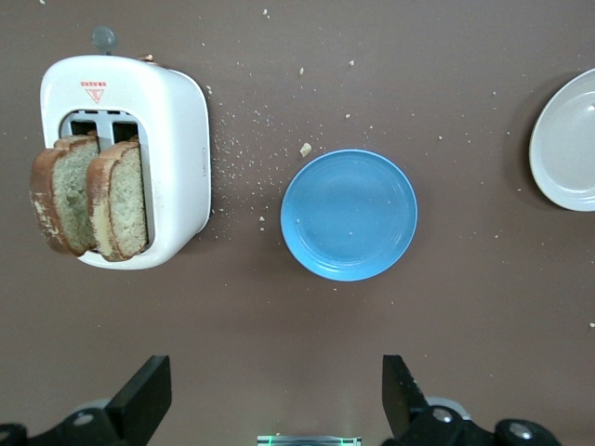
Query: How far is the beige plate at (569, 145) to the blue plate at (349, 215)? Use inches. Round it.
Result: 13in.
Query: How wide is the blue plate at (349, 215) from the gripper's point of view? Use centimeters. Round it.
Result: 20cm.
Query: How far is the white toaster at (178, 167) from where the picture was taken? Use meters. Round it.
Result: 0.38m.
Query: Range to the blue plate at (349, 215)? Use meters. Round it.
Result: 0.54m.
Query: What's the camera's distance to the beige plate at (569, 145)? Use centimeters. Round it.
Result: 50cm.
